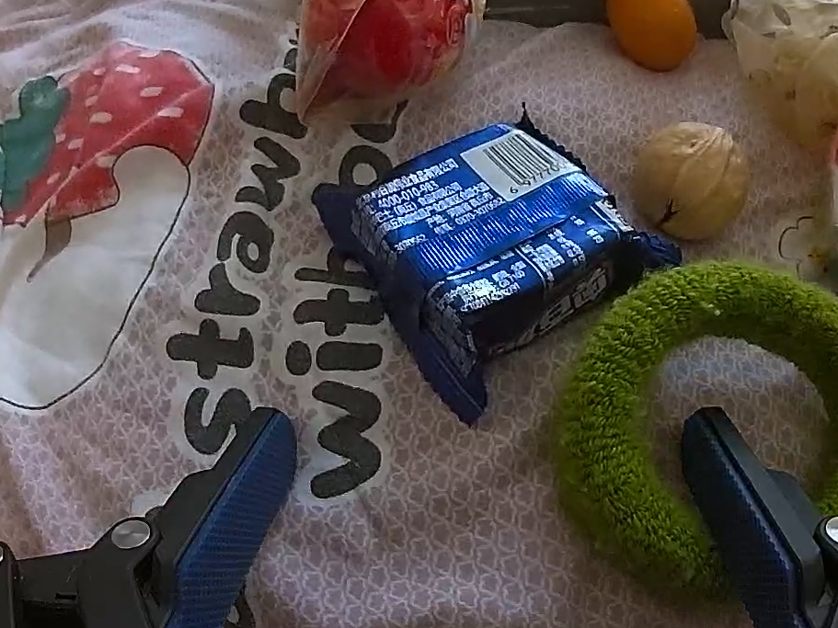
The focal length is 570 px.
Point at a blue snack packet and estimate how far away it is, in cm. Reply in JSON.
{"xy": [485, 239], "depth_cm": 12.4}
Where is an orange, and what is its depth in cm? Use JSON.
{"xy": [648, 15], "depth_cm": 18.2}
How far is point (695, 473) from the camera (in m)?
0.104
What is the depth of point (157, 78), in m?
0.161
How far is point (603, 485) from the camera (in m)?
0.097
